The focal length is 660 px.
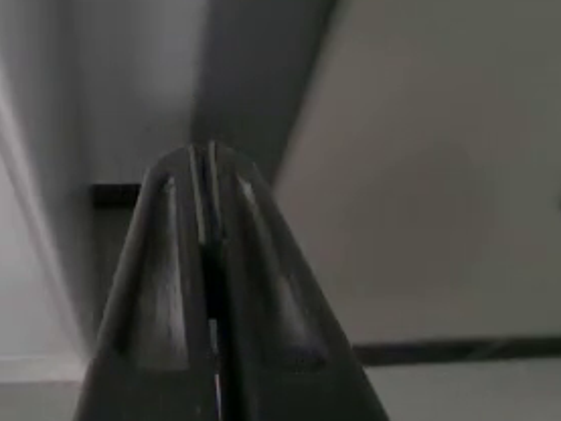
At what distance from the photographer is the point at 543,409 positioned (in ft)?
3.898

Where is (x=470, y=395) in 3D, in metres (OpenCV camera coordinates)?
(0.304, 0.305, 1.169)

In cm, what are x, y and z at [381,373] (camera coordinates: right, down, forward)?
(16.0, 26.8, 114.3)

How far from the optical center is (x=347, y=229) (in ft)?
2.000

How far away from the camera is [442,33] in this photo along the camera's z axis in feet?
1.275

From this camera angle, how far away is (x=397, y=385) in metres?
1.141

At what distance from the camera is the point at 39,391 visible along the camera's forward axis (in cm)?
98.3

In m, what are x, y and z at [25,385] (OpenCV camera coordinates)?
(-0.393, 0.272, 0.976)

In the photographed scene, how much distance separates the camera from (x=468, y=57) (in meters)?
0.413

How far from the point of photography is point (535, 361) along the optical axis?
3.980 ft

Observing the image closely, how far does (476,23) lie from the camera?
1.267ft

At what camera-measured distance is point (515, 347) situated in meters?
1.212
